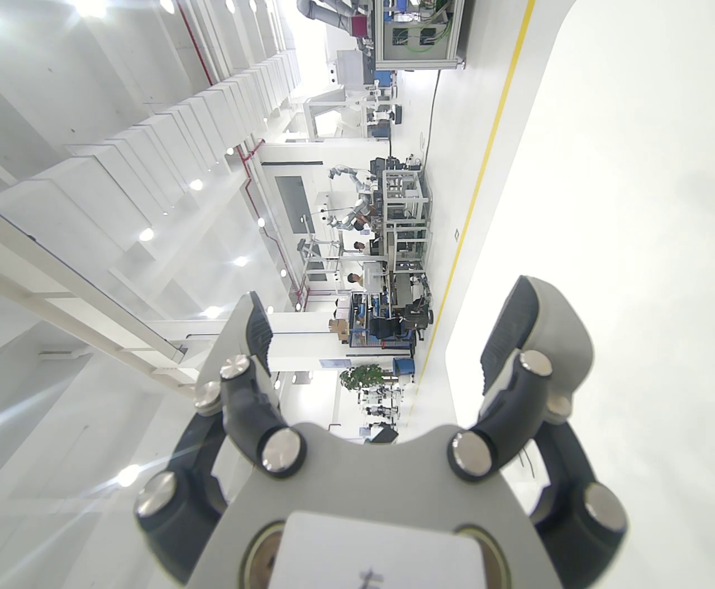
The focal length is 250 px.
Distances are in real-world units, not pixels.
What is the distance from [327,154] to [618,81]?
22.812 ft

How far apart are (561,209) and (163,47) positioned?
6.02 metres

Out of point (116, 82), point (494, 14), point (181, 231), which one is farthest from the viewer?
point (181, 231)

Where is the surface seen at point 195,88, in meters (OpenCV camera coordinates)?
(-3.223, -3.297, 4.376)

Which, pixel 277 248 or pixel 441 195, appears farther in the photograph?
pixel 277 248

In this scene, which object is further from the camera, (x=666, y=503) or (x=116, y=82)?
(x=116, y=82)

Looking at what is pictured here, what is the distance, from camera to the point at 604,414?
0.28 meters

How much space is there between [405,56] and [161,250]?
15.374 ft

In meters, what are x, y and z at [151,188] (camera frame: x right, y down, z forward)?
(-3.048, -1.162, 3.327)

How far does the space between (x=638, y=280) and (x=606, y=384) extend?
124mm

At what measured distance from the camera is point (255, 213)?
6.43 m

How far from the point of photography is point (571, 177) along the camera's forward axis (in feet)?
1.07

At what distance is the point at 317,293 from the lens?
757.7cm

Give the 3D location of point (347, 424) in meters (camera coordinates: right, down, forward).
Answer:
(-0.891, 4.238, 7.054)

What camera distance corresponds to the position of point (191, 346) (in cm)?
544.6

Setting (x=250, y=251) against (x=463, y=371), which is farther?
(x=250, y=251)

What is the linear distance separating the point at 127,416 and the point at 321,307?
4393 millimetres

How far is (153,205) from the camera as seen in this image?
3399 millimetres

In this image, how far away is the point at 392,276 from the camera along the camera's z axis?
493.8 centimetres

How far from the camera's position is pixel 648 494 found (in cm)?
23.4

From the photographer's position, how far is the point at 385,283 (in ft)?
16.29

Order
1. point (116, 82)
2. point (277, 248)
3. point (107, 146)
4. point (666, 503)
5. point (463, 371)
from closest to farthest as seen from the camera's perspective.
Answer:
point (666, 503) → point (463, 371) → point (107, 146) → point (116, 82) → point (277, 248)

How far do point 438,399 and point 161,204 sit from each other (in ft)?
16.18
